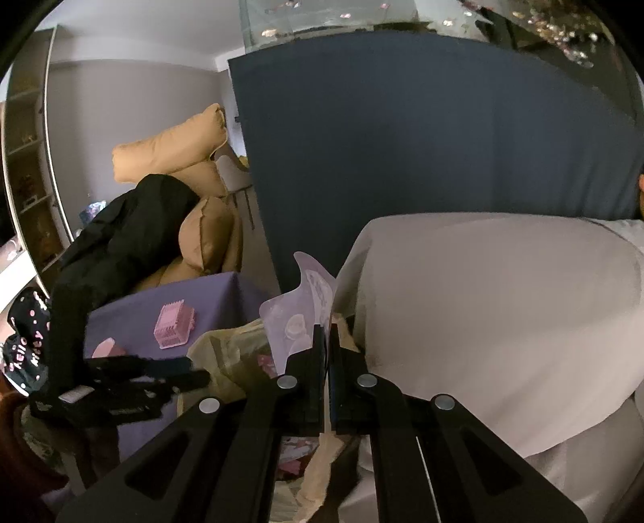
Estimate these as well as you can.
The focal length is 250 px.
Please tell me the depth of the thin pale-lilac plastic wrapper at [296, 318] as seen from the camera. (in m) 0.151 metres
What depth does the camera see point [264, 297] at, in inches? 21.6 inches
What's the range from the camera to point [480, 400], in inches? 5.0 inches
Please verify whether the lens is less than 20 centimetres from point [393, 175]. No
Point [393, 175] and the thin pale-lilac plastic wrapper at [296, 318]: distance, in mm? 249 millimetres
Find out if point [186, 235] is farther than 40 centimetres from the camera Yes
